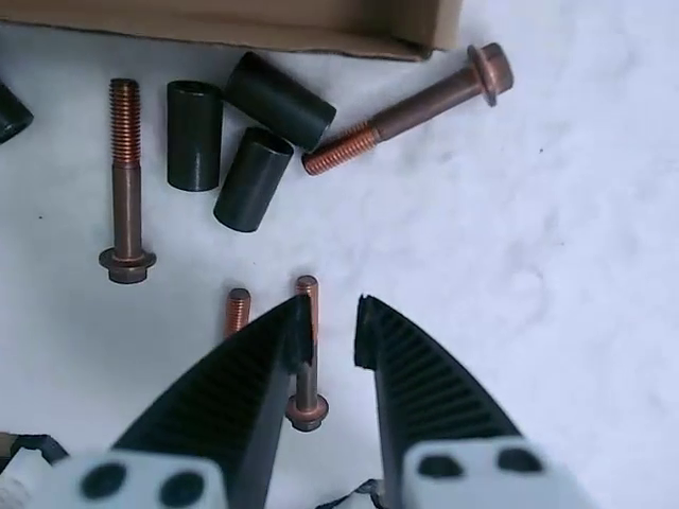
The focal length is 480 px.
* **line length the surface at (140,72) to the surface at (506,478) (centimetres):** 17.0
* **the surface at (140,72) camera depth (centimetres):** 17.0
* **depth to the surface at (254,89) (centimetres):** 15.4
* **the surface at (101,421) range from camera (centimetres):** 23.6
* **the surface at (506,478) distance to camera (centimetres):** 7.5
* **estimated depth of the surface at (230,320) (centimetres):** 20.4
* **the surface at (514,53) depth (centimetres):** 16.3
